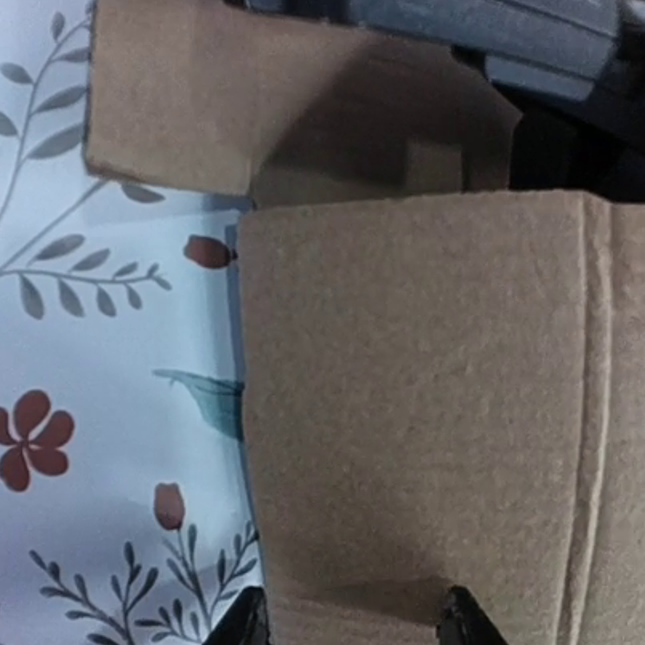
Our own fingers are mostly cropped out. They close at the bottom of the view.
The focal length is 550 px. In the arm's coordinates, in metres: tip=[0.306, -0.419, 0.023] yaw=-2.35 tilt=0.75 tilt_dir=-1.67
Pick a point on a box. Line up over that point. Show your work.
Box: pixel (580, 408)
Going straight down, the gripper lands at: (341, 604)
Offset right in the image ≈ 0.021 m
Offset up in the image ≈ 0.041 m
Image right, in the arm's axes = (cos(yaw), sin(yaw)) = (cos(-2.35), sin(-2.35)) = (-0.703, -0.711)
Image up, in the arm's axes = (-sin(yaw), cos(yaw)) = (0.711, -0.703)
Move = offset right · image right + offset up · image up = 0.021 · (-0.703, -0.711) + 0.041 · (0.711, -0.703) = (0.014, -0.044) m
New position = tip + move = (0.306, -0.419) + (0.014, -0.044) = (0.320, -0.463) m
Length of the move = √(0.014² + (-0.044)²) = 0.046 m
Lined up already (within 0.02 m)? 0.046 ≥ 0.02, so no
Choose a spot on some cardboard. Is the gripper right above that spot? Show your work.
Cardboard: pixel (221, 100)
Going straight down, the gripper lands at: (341, 604)
Offset right in the image ≈ -0.019 m
Offset up in the image ≈ 0.098 m
Image right, in the arm's axes = (cos(yaw), sin(yaw)) = (cos(-2.35), sin(-2.35)) = (-0.703, -0.711)
Image up, in the arm's axes = (-sin(yaw), cos(yaw)) = (0.711, -0.703)
Move = offset right · image right + offset up · image up = -0.019 · (-0.703, -0.711) + 0.098 · (0.711, -0.703) = (0.083, -0.055) m
New position = tip + move = (0.306, -0.419) + (0.083, -0.055) = (0.389, -0.474) m
Length of the move = √(0.083² + (-0.055)²) = 0.100 m
Lined up (within 0.02 m)? 0.100 ≥ 0.02, so no
